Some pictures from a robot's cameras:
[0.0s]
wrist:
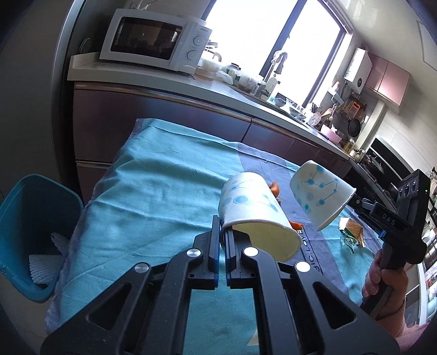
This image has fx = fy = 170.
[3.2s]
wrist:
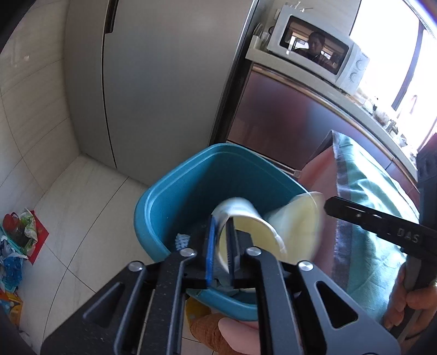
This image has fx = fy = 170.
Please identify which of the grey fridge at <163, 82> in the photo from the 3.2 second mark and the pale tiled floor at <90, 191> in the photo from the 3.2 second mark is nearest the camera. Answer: the grey fridge
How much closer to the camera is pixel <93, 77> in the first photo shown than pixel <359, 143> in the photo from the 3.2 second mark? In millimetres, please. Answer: 128 millimetres
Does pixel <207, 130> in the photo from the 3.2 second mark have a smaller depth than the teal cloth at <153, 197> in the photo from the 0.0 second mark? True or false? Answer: false
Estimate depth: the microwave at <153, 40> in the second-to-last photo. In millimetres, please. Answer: 478 millimetres
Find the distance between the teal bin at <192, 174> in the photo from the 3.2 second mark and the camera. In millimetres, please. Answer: 225 millimetres
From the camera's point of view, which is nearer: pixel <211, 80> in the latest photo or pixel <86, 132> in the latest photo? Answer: pixel <211, 80> in the latest photo
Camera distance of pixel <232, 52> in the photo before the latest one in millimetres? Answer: 1020 millimetres
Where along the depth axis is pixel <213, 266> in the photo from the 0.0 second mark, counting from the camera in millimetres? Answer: 74 millimetres
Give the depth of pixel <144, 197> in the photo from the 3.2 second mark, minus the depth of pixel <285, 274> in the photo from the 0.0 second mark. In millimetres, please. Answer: 89 millimetres
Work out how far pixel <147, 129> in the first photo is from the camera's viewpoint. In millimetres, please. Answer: 324 millimetres
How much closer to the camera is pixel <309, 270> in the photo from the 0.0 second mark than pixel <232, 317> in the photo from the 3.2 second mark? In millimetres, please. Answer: 41 millimetres
